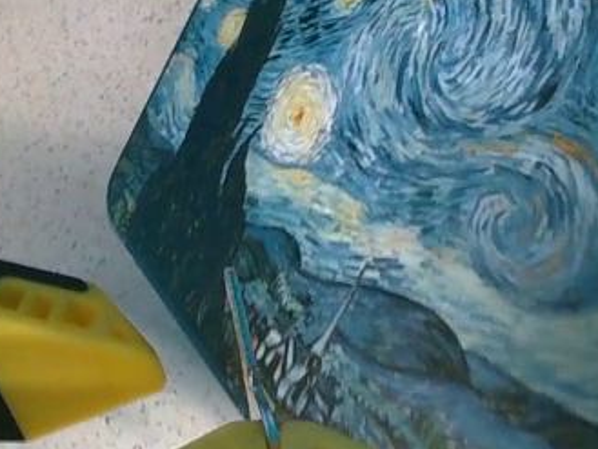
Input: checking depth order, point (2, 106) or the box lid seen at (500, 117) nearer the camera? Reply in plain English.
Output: Comparing how far point (2, 106) and the box lid seen at (500, 117) are from the camera, the nearer is the box lid seen at (500, 117).
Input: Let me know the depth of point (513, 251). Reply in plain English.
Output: Relative to the camera, point (513, 251) sits at a depth of 11.9 cm.
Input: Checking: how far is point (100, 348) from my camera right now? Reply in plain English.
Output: The z-distance from the camera to point (100, 348) is 20.9 cm.
